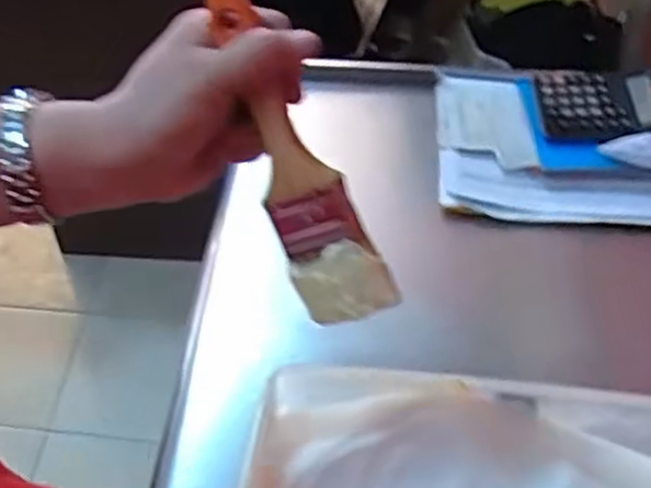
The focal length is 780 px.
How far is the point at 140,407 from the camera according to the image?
1560mm

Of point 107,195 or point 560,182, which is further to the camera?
point 560,182

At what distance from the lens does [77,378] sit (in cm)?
164.0

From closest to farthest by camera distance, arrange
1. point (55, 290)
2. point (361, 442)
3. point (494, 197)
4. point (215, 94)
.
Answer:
point (215, 94) < point (361, 442) < point (494, 197) < point (55, 290)

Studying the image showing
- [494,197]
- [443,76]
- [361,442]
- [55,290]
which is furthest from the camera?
[55,290]

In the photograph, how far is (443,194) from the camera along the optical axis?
32.00 inches

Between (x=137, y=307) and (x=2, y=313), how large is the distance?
0.319 m

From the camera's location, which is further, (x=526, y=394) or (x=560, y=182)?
(x=560, y=182)

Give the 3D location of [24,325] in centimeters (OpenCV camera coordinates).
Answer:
(-68.8, 18.5, 173.1)

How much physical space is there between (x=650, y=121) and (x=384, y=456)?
0.501 m

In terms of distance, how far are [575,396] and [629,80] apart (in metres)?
0.451

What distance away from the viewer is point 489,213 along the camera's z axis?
0.822m

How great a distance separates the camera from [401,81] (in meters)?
0.976

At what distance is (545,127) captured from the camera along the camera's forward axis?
2.919 ft

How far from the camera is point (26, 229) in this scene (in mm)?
1820

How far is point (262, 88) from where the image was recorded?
38.5 cm

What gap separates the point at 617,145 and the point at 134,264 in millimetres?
1227

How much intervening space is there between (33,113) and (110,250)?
1.456 meters

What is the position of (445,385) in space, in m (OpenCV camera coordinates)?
(0.088, 0.106, 0.591)

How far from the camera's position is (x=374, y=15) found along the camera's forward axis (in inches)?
68.56

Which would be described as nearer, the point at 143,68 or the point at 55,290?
the point at 143,68

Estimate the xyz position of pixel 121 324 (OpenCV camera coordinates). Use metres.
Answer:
(-0.459, 0.180, 1.721)

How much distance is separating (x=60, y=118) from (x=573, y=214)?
0.579 metres
